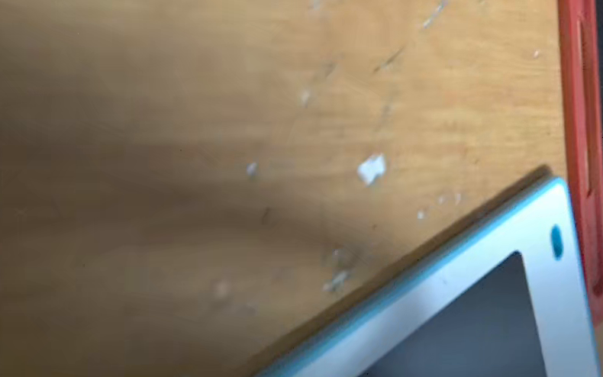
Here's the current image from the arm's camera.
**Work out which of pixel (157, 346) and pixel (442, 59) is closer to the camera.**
pixel (157, 346)

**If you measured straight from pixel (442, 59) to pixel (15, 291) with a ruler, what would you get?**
around 9.4 centimetres

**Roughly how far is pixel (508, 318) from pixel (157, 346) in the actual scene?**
around 9.0 centimetres

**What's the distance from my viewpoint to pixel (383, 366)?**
around 11.0 centimetres

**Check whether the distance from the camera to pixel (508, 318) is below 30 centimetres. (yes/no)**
yes

